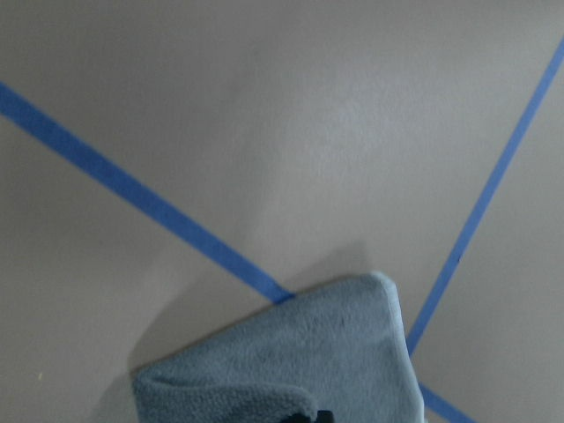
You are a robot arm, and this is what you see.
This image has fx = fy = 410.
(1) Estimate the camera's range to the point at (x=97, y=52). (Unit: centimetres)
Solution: 18
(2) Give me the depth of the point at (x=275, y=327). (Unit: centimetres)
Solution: 21
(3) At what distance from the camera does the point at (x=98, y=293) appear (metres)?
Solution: 0.18
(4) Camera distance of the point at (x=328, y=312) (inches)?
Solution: 9
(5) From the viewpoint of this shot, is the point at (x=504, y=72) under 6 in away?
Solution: no
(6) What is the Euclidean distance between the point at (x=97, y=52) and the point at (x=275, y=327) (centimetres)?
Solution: 15
